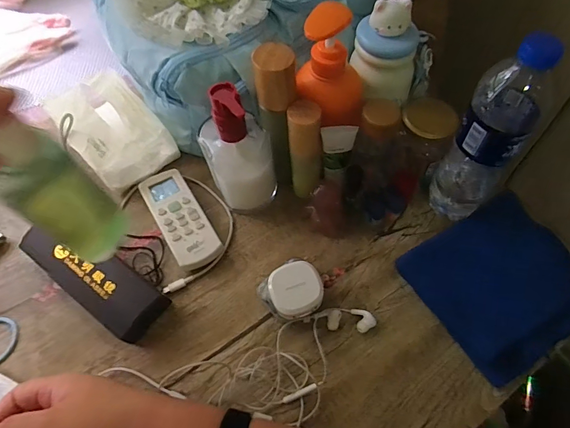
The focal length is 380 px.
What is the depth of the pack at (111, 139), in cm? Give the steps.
Edges: (80, 83), (146, 177)
Real size ≈ 14.1 cm
Apparent size = √((146 - 80)² + (177 - 83)²) = 115 px
Distance = focal length · real size / apparent size = 380 · 14.1 / 115 = 46.6 cm
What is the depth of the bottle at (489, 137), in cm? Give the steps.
Edges: (544, 31), (452, 220)
Real size ≈ 21.7 cm
Apparent size = √((544 - 452)² + (220 - 31)²) = 210 px
Distance = focal length · real size / apparent size = 380 · 21.7 / 210 = 39.3 cm
